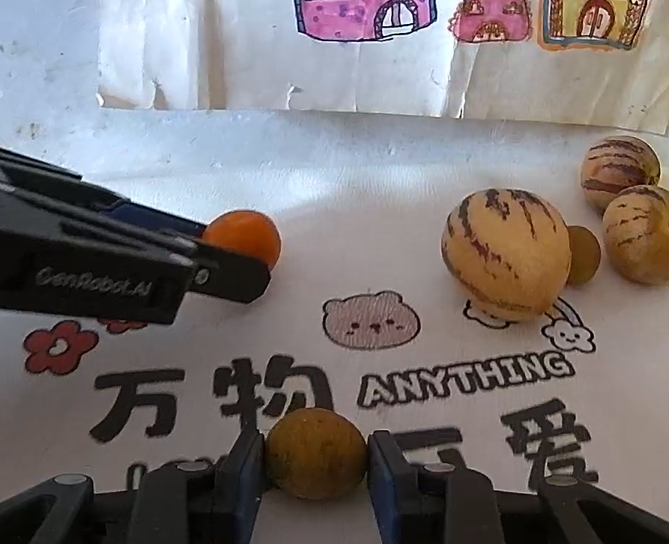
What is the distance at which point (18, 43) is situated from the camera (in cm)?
24.4

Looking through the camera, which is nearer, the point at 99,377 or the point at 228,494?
the point at 228,494

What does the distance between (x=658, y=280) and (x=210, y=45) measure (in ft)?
0.802

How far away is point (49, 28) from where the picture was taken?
9.59 inches

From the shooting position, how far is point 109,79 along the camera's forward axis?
0.810 feet

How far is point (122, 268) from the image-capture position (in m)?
0.131

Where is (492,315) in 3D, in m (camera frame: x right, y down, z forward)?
(0.065, 0.017, 0.225)

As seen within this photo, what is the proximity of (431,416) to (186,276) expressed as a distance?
3.68 inches

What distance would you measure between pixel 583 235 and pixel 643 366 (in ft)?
0.217

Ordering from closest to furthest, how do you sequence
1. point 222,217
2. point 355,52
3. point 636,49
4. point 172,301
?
point 172,301 → point 222,217 → point 355,52 → point 636,49

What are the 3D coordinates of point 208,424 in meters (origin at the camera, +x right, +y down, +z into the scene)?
(-0.041, 0.050, 0.176)

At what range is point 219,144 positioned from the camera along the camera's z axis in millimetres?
301

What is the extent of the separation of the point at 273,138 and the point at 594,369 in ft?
0.663

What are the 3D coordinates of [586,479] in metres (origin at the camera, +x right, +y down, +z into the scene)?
(0.084, 0.067, 0.163)

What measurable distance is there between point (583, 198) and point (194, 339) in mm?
233

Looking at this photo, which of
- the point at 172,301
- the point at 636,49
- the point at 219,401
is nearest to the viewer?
the point at 172,301

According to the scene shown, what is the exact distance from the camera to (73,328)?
0.679 feet

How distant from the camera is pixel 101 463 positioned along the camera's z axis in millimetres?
160

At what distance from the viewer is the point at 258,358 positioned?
7.91 inches

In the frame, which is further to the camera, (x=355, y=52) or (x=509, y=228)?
(x=355, y=52)

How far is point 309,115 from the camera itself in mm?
296

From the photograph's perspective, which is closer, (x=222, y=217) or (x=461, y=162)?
(x=222, y=217)

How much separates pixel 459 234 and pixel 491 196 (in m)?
0.020
